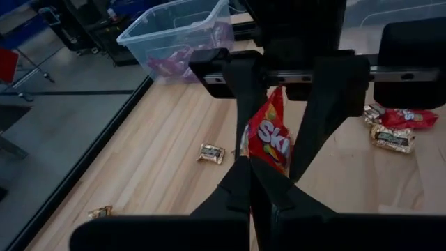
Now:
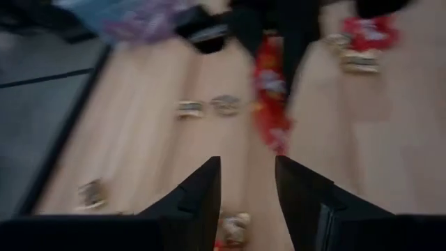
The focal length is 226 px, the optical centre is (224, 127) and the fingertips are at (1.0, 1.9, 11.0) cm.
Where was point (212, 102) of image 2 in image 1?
[233, 152]
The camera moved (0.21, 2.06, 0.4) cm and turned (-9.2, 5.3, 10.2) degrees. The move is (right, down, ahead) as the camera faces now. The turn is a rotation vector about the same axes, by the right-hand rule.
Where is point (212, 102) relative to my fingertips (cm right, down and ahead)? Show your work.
Same point in image 1: (233, 152)
Lens distortion: small, but the shift is too small to rely on once the turn is undone
Depth by eye ~ 36.5 cm
Right of the camera = (x - centre x) * depth / focal length = (212 - 224) * 36.5 / 226 = -1.9 cm
Down from the camera = (y - centre y) * depth / focal length = (102 - 127) * 36.5 / 226 = -4.0 cm
From the fingertips = (right, down, depth) - fingertips = (-1.9, -4.0, 36.5) - (1.0, 1.9, 11.0) = (-2.9, -5.9, 25.5) cm
Would the fingertips close on that exact spot? no
